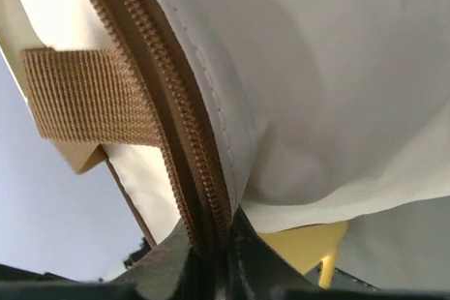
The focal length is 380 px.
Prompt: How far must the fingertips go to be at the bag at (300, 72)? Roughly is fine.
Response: 6 cm

